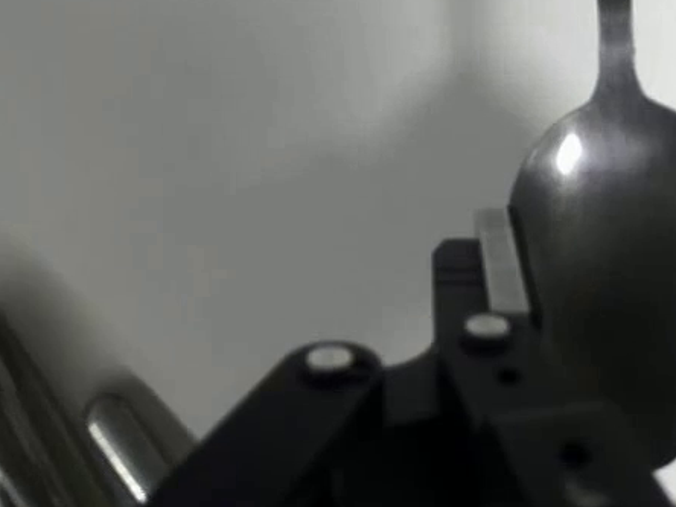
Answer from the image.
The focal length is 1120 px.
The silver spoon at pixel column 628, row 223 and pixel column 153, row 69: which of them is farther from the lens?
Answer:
Farther: pixel column 153, row 69
